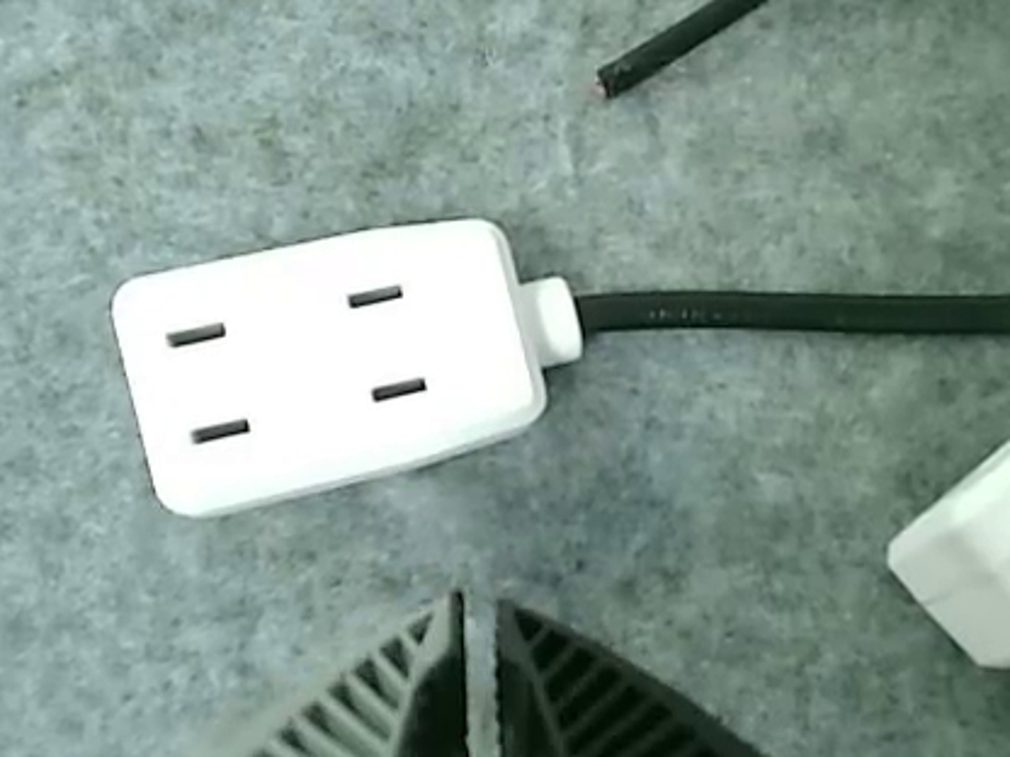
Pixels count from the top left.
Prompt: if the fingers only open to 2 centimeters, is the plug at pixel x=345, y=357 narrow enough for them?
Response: nope

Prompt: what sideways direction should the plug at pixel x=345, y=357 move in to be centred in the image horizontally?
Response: right

